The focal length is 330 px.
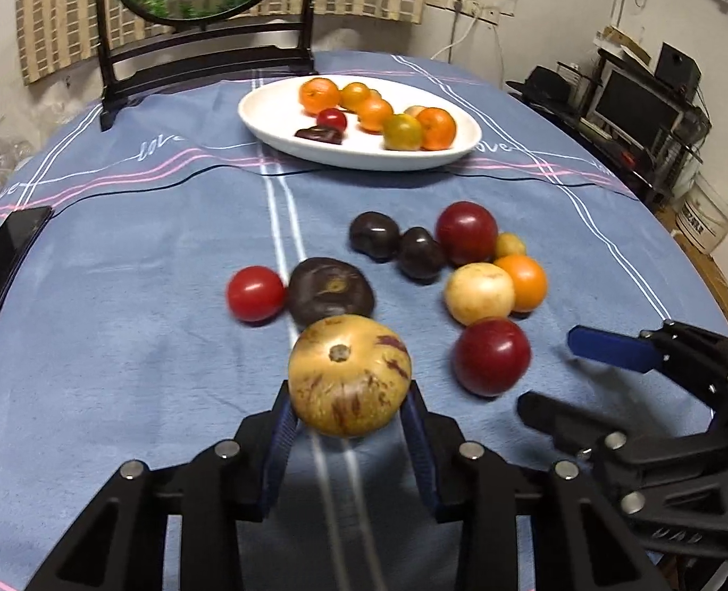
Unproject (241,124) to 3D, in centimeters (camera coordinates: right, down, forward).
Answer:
(-13.7, -19.6, 31.6)

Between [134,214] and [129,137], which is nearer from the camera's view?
[134,214]

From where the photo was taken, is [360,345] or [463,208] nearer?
[360,345]

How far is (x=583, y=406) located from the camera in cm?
15.3

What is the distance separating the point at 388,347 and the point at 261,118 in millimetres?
302

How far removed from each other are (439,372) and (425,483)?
3.45 inches

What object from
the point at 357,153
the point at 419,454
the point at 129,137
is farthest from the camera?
the point at 129,137

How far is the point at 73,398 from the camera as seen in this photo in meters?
0.116

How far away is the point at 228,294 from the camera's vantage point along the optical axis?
0.506ft

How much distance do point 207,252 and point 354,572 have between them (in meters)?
0.194

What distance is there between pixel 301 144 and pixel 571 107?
139.4 cm

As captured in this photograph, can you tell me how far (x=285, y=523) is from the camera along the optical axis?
4.17 inches

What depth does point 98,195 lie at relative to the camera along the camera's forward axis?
21.8 cm

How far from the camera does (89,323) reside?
0.145 meters

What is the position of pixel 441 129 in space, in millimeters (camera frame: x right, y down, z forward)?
(75, -157, 276)

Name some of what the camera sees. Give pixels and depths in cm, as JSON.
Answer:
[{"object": "streaked yellow fruit", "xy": [349, 373], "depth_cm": 10.0}, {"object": "plate", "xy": [261, 114], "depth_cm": 30.2}]

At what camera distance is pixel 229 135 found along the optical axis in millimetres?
298

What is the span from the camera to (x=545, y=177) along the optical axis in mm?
318
